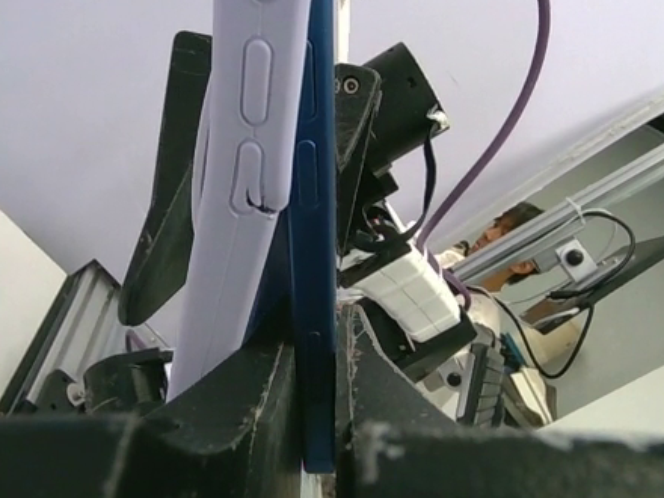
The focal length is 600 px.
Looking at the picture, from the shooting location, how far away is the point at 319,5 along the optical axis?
87 mm

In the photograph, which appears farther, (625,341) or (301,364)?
(625,341)

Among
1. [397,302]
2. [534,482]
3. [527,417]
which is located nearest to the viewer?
[534,482]

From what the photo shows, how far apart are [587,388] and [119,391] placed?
2.58 metres

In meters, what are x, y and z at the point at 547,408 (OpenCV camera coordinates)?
(0.970, 0.718, 2.652)

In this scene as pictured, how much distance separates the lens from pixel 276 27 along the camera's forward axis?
0.08m

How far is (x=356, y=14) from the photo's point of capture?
28.70 inches

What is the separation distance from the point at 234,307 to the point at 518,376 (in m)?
2.90

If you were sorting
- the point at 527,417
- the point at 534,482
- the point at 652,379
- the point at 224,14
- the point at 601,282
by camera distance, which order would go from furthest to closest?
the point at 527,417
the point at 652,379
the point at 601,282
the point at 224,14
the point at 534,482

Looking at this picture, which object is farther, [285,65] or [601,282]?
[601,282]

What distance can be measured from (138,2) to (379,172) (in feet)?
1.49

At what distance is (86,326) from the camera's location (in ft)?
2.37

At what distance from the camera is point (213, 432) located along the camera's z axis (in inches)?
2.83

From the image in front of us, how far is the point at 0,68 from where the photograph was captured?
2.193ft

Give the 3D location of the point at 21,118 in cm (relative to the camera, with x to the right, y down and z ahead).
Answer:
(-36.4, -15.3, 69.8)

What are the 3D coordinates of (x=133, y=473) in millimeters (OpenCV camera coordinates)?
(-11, 12, 33)

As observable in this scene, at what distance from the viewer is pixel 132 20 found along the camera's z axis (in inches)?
26.35

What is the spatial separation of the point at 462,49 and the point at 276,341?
0.74 meters

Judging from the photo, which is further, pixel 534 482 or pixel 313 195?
pixel 313 195

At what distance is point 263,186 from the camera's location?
9.5 centimetres

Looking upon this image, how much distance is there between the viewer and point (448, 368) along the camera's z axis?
0.93 metres

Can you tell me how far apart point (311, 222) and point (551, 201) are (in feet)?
2.99

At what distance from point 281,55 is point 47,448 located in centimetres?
6.6
